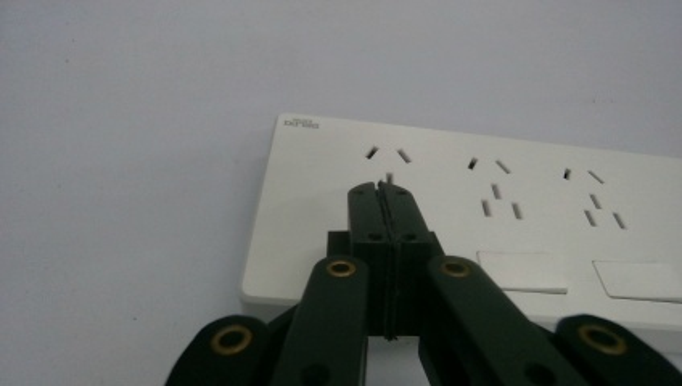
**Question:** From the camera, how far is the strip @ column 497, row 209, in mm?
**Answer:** Estimated at 137 millimeters.

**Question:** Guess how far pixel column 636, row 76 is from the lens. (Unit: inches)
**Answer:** Its depth is about 10.5 inches.

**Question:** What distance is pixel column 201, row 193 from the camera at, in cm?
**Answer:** 15.3 centimeters from the camera.

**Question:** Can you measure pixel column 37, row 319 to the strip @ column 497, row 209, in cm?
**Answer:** ~16.8 centimeters

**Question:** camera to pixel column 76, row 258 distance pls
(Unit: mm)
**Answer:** The depth is 129 millimeters.

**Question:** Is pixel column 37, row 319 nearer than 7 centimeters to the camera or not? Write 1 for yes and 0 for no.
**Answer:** 0

